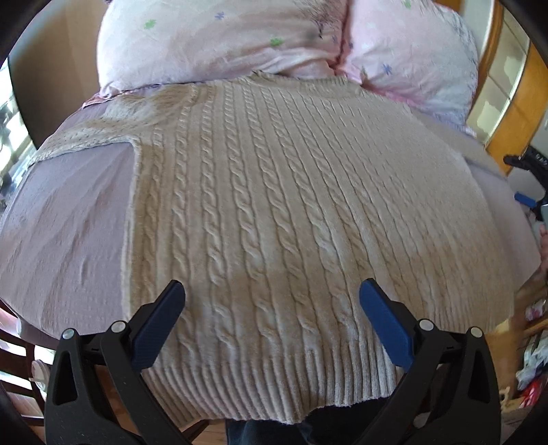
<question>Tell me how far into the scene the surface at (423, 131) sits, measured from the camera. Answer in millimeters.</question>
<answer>Roughly 357 mm.</answer>
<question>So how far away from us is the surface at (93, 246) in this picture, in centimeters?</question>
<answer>Depth: 16.4 cm.</answer>
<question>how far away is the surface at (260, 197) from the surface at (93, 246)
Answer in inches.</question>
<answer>Somewhere around 7.6 in.</answer>
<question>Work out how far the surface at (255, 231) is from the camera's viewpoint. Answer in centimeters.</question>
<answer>Depth: 18.6 cm.</answer>
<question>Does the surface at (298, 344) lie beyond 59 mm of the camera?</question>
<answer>yes</answer>
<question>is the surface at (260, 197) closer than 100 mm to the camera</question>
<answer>no</answer>
